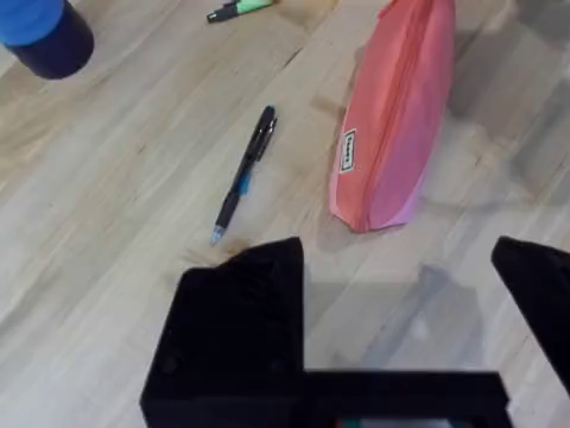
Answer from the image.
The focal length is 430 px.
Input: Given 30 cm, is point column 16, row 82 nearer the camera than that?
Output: No
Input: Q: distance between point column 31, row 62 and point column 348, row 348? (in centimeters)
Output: roughly 40.6 cm
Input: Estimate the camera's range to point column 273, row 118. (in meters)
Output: Its depth is about 0.427 m.
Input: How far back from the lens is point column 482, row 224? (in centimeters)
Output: Maybe 39.1 cm.
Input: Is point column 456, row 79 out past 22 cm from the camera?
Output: Yes
